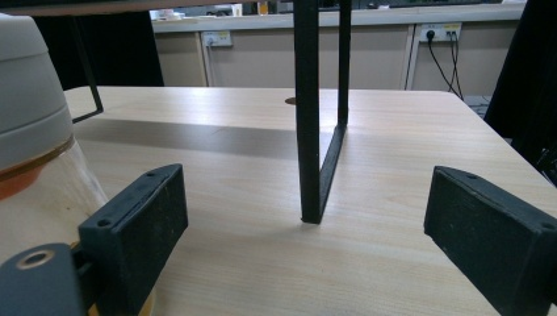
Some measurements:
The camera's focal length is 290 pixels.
What's the z-distance of the surface at column 482, row 246 from the camera? Measure in centimetres. Tell me briefly. Somewhere near 7.6 centimetres.
What's the depth of the surface at column 385, row 25 in this frame? Measure in centimetres. Tell me briefly. Looks like 130.1 centimetres.
The surface at column 319, row 253 — depth? Measure in centimetres. Tell me briefly. About 22.7 centimetres.
Compare the depth of the surface at column 452, row 84 and the surface at column 220, row 194; which is closer to the camera? Tell me briefly. Closer: the surface at column 220, row 194
The surface at column 339, row 206 and the surface at column 385, row 25: distance? Measure in centimetres. Tell me briefly. Somewhere around 128.6 centimetres.
Report the depth value at the surface at column 339, row 206. Measure in centimetres. Tell me briefly. I'd say 28.0 centimetres.
Check whether the distance from the camera to the surface at column 135, row 74 exceeds 70 centimetres. Yes
